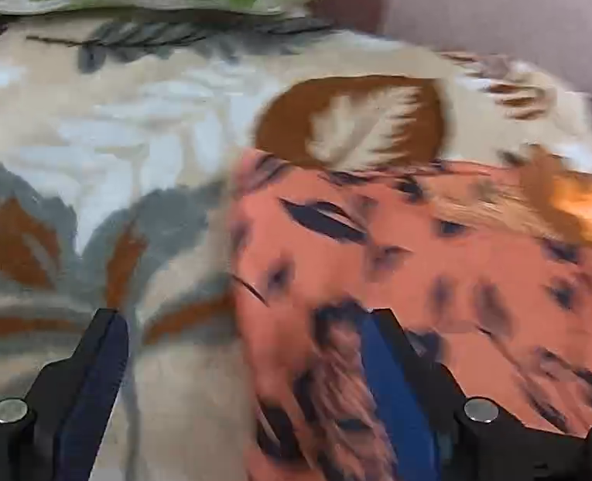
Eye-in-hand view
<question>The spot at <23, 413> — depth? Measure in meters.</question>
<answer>0.07 meters</answer>
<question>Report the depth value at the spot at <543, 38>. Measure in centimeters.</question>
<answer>43 centimeters</answer>
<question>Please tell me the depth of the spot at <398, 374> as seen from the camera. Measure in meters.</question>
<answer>0.10 meters</answer>
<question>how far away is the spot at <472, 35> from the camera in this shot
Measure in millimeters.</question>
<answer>427 millimeters</answer>
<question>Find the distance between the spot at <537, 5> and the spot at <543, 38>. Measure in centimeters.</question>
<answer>4 centimeters</answer>
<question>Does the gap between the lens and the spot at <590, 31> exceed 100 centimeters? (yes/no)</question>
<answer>no</answer>
